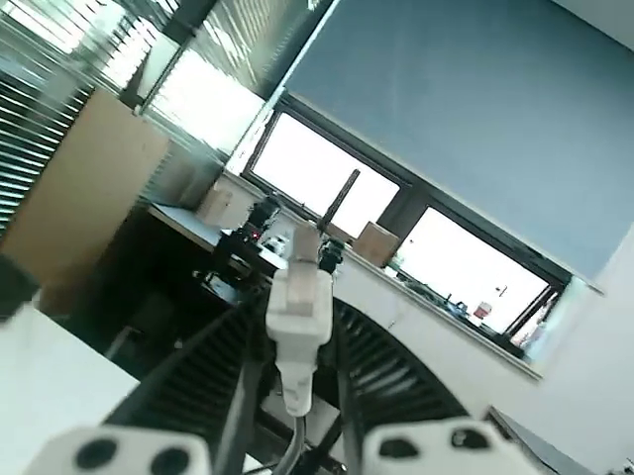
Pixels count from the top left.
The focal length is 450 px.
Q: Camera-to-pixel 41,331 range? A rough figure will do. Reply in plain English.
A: Roughly 0.5 m.
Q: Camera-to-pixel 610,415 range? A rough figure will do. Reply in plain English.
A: Roughly 2.1 m.
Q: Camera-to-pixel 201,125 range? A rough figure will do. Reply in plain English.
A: Roughly 1.7 m.
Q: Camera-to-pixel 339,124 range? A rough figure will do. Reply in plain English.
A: Roughly 2.1 m.
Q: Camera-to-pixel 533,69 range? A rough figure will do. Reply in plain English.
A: Roughly 2.1 m.
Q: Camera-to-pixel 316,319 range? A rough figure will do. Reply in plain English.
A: Roughly 0.1 m.
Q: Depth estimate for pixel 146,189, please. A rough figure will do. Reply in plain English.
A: The camera is 1.6 m from pixel 146,189.
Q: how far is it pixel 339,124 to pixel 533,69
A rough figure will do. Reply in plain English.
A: About 0.9 m.
